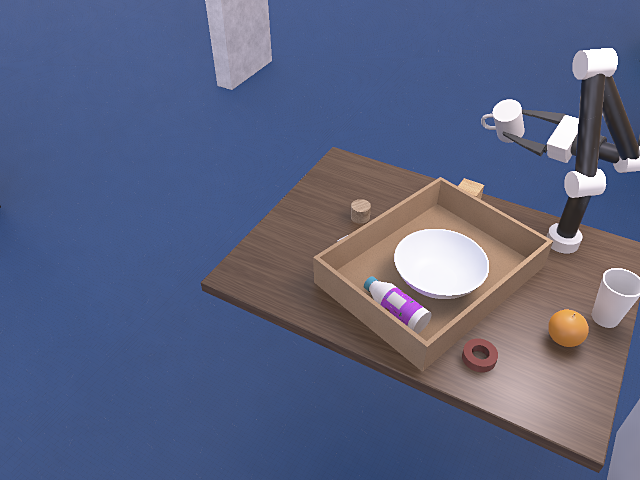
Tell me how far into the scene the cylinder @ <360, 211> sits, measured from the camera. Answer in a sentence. From the viewpoint of this photo, the cylinder @ <360, 211> is 1.33 m away.
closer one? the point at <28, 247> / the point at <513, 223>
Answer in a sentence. In the depth comparison of the point at <28, 247> and the point at <513, 223>, the closer one is the point at <513, 223>.
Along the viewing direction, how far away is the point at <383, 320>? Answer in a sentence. The estimated depth of the point at <383, 320> from the camera is 1.07 m.
